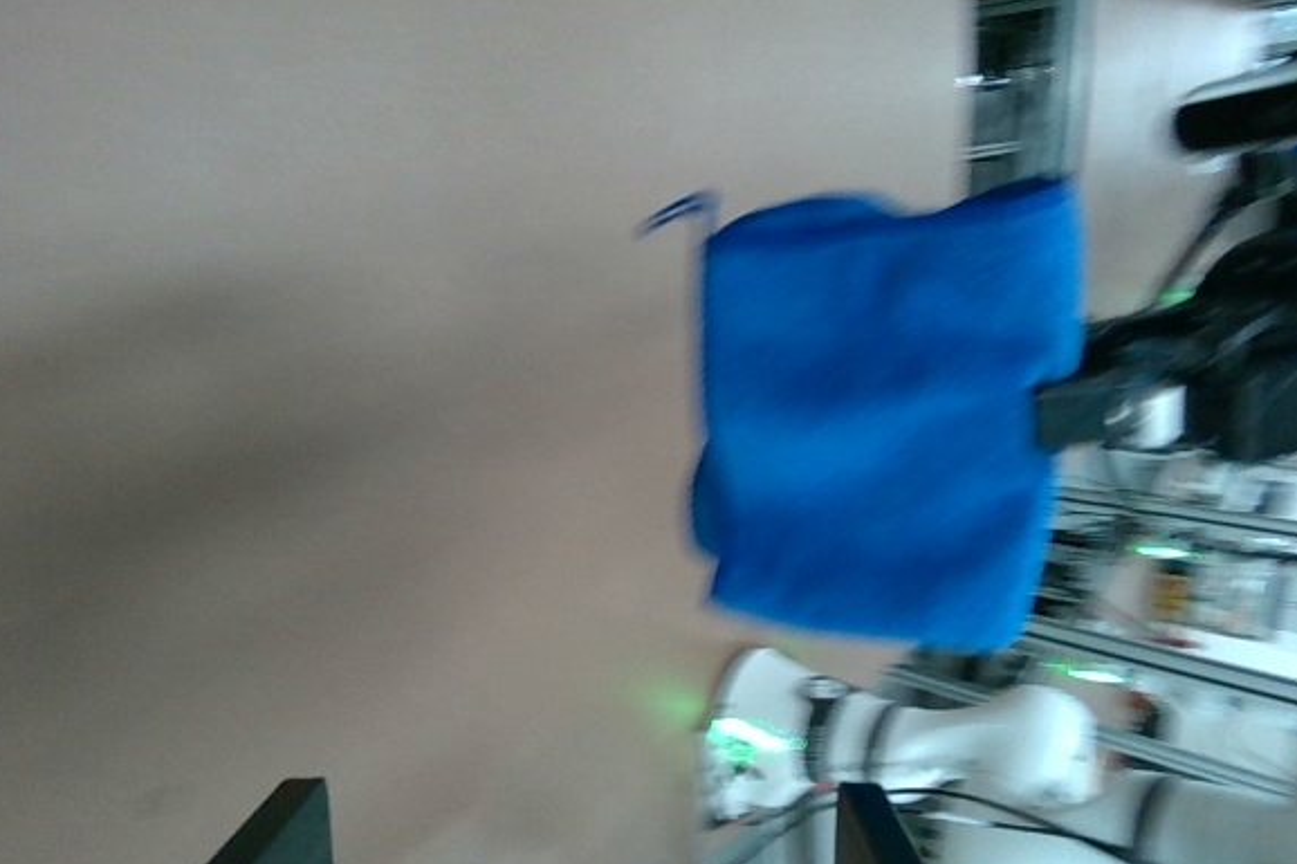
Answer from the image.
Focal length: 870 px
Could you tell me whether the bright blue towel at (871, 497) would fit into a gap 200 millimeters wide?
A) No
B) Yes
B)
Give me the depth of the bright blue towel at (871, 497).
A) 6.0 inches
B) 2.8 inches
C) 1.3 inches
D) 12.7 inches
D)
